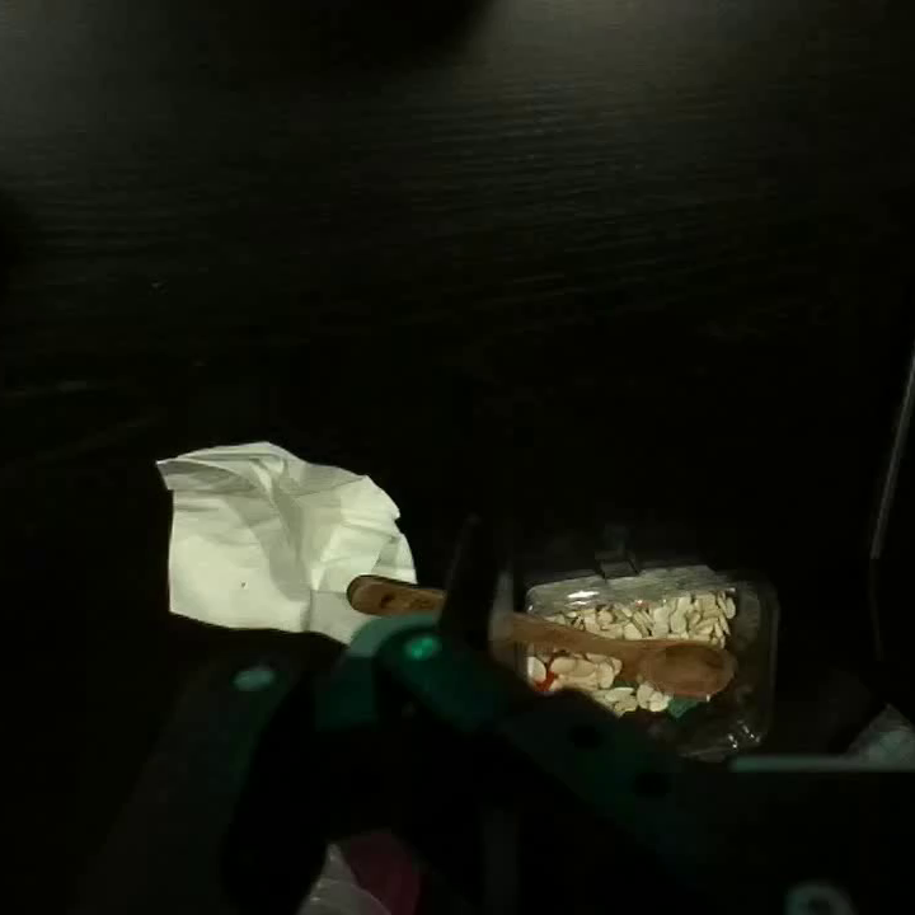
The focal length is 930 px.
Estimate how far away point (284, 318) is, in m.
0.553
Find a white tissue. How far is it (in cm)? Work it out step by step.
Pixel: (284, 519)
Edges: (173, 525), (411, 556)
Size in pixels = √((411 - 173)² + (556 - 525)²) = 240 px
Actual size ≈ 14.6 cm
Distance = focal length × actual size / size in pixels = 930 × 14.6 / 240 = 56.6 cm
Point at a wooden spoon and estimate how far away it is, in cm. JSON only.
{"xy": [690, 669], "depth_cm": 65.0}
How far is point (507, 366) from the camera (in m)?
0.594
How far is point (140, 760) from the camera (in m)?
0.614
